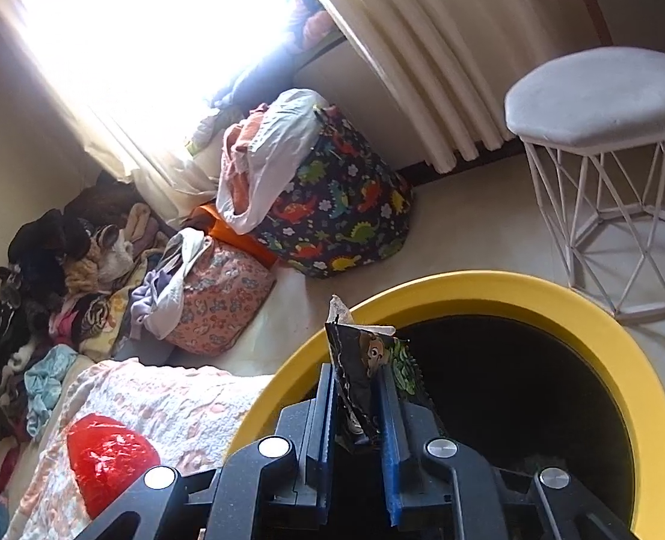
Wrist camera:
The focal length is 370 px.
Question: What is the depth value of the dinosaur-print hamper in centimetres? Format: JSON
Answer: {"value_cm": 109.9}

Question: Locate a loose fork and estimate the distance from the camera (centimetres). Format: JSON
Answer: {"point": null, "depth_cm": null}

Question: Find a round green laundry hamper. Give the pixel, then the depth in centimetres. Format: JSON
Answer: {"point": null, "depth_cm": null}

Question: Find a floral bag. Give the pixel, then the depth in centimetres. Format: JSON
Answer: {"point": [219, 294], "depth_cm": 144.1}

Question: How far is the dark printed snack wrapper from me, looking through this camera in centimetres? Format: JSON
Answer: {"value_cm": 10.3}

